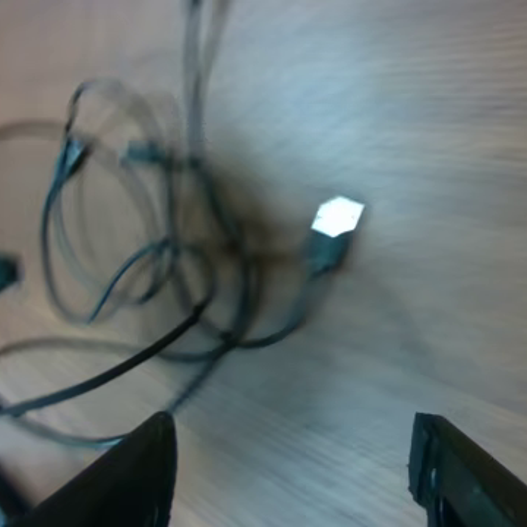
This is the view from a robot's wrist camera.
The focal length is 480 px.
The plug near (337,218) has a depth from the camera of 20.5 cm.
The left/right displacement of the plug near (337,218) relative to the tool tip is 1.5 cm to the right.
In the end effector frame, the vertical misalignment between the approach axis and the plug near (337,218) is 0.3 cm up.
